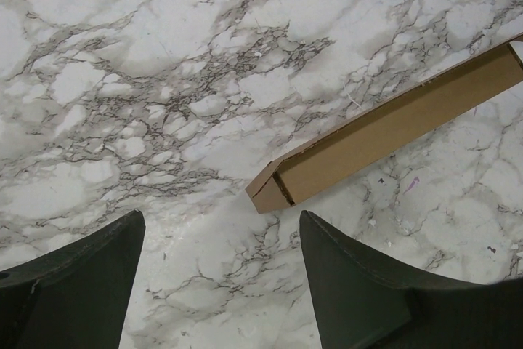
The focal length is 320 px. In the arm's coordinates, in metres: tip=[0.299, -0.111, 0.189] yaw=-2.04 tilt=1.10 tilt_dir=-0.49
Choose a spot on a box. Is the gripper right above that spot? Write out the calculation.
Box: at (365, 139)
Going straight down, the gripper lands at: (220, 235)
Error right in the picture ≈ 0.094 m
Error up in the picture ≈ 0.054 m
Picture right, in the arm's axes = (cos(yaw), sin(yaw)) = (cos(-2.04), sin(-2.04)) = (-0.452, -0.892)
Picture up, in the arm's axes = (-sin(yaw), cos(yaw)) = (0.892, -0.452)
Move = error right · picture right + error up · picture up = 0.094 · (-0.452, -0.892) + 0.054 · (0.892, -0.452) = (0.006, -0.108) m
New position = tip + move = (0.299, -0.111) + (0.006, -0.108) = (0.305, -0.219) m
Length of the move = √(0.006² + (-0.108)²) = 0.108 m
Lined up (within 0.02 m)? 0.108 ≥ 0.02, so no
